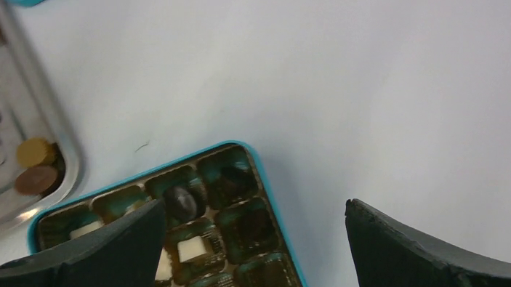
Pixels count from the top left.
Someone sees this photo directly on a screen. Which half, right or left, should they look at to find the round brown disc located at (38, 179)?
left

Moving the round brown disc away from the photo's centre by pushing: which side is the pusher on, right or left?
right

